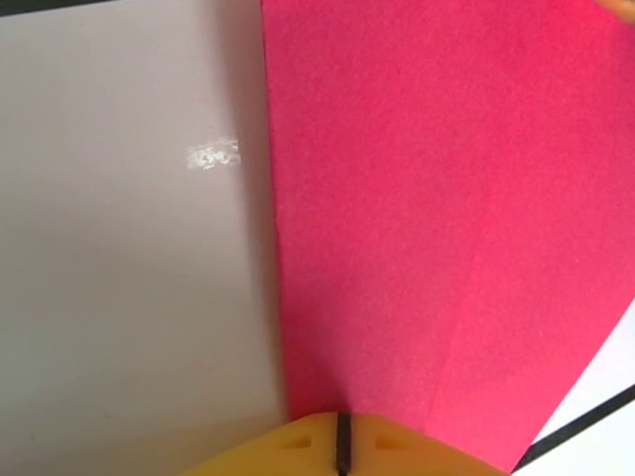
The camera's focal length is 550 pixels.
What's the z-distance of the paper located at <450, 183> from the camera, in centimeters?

9.0 centimeters

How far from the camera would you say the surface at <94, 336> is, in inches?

2.8 inches

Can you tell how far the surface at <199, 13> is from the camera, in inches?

2.7 inches

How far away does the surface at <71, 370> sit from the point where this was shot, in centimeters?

7.0 centimeters

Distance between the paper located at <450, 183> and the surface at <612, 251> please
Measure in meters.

0.044 meters

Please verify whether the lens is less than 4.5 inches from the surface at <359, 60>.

yes

